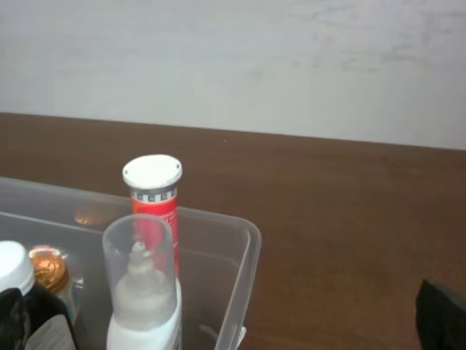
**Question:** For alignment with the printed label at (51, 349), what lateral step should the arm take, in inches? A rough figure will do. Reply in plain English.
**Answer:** To line the gripper up with the printed label at (51, 349), it needs to move 4 in to the left.

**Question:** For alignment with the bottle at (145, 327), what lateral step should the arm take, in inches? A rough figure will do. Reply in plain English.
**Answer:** To line the gripper up with the bottle at (145, 327), it needs to move 1 in to the left.

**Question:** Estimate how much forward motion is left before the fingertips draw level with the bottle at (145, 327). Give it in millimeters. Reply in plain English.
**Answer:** The forward offset of the bottle at (145, 327) from the gripper's fingertips along the gripper's axis is 52 mm.

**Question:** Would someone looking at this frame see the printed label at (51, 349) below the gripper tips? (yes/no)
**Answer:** Yes.

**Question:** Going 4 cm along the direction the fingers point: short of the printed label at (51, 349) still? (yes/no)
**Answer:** Yes.

